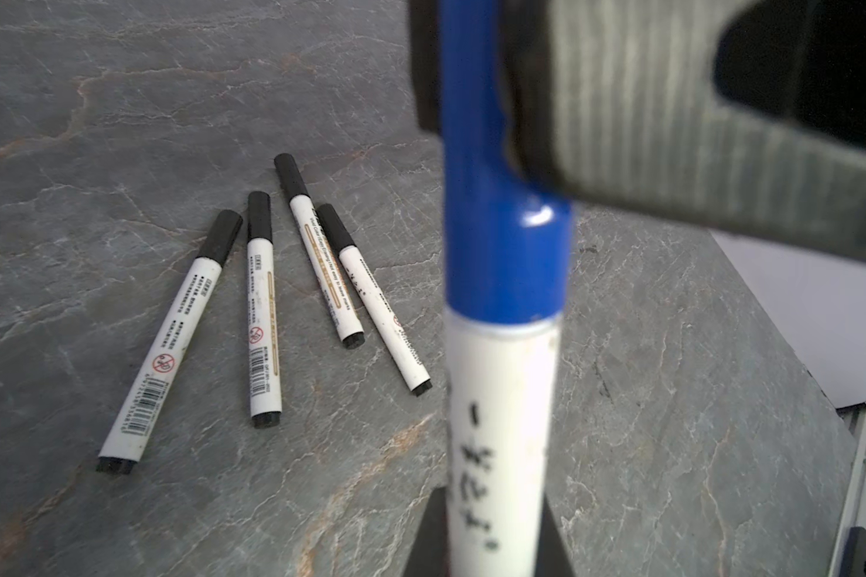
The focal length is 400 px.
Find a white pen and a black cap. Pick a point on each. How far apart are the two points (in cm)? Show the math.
White pen: at (401, 351), depth ≈ 25.2 cm
Black cap: at (225, 228), depth ≈ 23.4 cm
Offset in the image plane ≈ 12.3 cm
Depth offset = 25.2 − 23.4 = 1.8 cm
Distance = √(offset in the image plane² + depth offset²) = √(12.3² + 1.8²) = 12.4 cm
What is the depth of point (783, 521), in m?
0.369
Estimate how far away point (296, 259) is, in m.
0.259
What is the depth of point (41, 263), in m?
0.196
